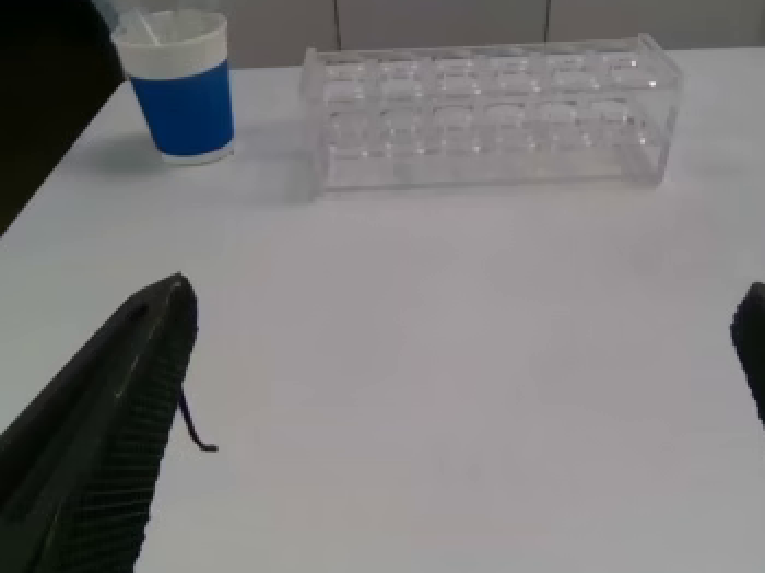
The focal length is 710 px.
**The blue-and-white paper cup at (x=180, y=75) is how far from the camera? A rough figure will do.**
Roughly 47 centimetres from the viewpoint.

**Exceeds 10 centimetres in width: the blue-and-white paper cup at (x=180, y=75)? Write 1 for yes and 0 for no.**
0

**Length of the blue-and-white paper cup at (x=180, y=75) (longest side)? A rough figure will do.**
Around 11 centimetres long.

